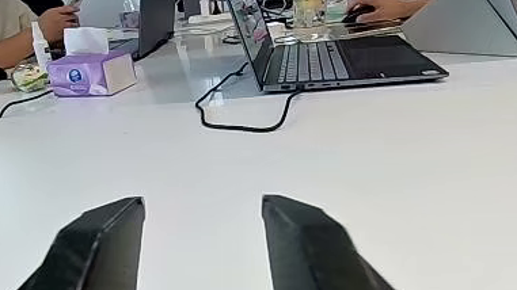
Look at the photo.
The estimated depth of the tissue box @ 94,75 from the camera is 71.5 centimeters.
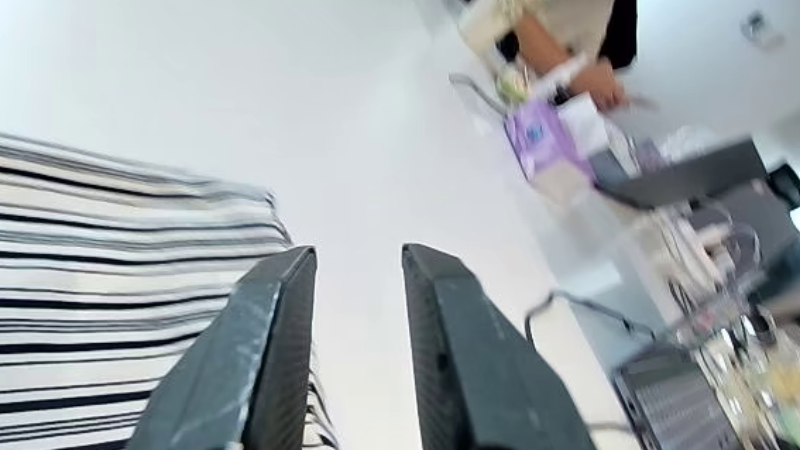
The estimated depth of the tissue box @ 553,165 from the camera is 62.2 centimeters.
